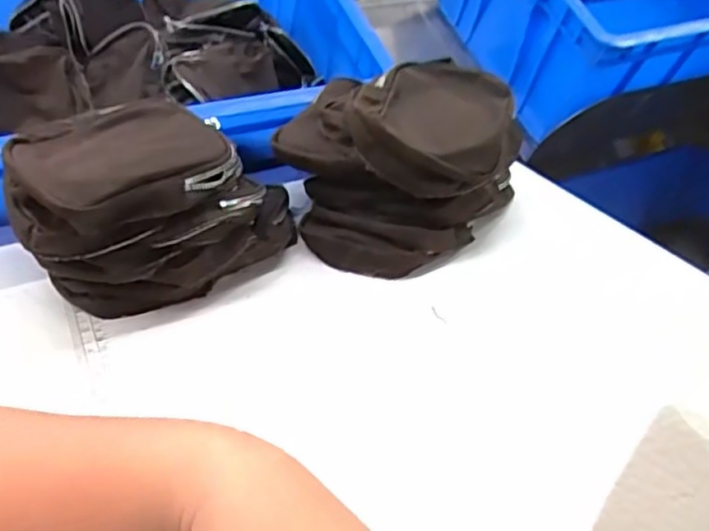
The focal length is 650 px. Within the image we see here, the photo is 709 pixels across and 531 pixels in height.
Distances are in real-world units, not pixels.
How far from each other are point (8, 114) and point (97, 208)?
1.005 feet

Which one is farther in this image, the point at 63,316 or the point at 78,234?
the point at 63,316

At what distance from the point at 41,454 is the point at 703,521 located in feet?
0.774

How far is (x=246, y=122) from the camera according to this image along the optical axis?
62.5cm

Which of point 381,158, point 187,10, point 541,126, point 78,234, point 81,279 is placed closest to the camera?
point 78,234

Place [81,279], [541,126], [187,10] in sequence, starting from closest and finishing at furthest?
[81,279] < [187,10] < [541,126]

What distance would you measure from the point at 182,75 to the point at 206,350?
1.043 feet

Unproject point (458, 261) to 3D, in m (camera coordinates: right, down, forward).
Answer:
(0.084, -0.003, 0.526)

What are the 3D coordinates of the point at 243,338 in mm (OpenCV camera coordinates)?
(-80, 52, 470)

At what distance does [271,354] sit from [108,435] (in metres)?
0.217

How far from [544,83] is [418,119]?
0.421 metres

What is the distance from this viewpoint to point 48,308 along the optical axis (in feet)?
1.564

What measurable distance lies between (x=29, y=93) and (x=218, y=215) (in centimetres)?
31.4

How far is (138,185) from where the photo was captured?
16.54 inches

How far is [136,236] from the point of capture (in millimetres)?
435

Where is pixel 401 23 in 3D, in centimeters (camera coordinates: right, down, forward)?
(7.8, -39.8, 107.3)

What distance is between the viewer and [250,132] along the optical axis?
0.641 m

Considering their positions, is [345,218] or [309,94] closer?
[345,218]

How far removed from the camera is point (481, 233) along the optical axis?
569 mm

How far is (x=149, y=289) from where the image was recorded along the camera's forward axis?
46.2 cm

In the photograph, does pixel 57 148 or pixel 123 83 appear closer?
pixel 57 148

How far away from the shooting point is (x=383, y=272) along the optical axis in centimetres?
50.5

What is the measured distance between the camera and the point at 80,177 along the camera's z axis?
411 mm
